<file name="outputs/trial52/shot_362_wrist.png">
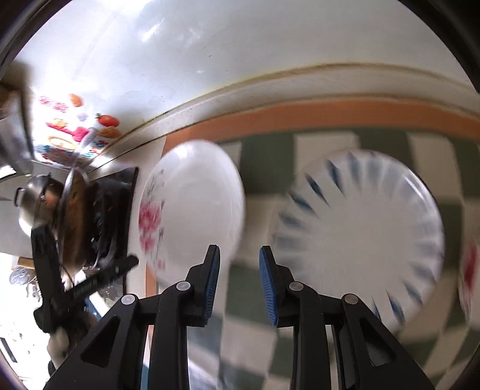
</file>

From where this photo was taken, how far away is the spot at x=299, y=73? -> 6.5 inches.
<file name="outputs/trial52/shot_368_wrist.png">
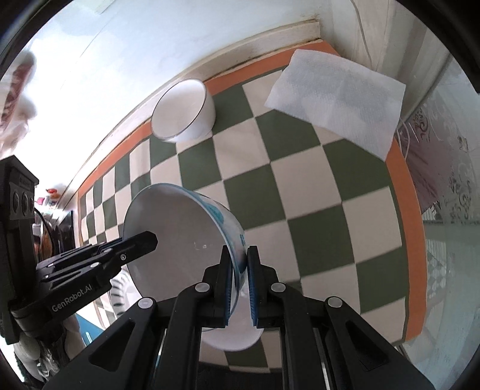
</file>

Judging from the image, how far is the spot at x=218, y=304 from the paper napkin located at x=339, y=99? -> 10.1 inches.
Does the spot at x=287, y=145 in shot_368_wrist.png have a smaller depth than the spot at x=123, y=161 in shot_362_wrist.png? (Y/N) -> Y.
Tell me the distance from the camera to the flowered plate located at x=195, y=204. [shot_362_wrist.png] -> 10.2 inches.
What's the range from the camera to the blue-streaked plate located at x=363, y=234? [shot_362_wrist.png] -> 5.9 inches.
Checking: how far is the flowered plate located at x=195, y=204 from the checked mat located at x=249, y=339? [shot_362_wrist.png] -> 7.8 inches.
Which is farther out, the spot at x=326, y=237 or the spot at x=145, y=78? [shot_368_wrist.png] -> The spot at x=145, y=78.
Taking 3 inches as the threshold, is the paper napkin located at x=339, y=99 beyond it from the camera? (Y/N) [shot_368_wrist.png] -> Y.
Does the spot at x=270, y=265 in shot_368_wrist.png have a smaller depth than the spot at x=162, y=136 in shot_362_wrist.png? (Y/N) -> Y.
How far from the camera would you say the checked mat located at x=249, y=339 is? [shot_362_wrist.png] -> 7.2 inches.
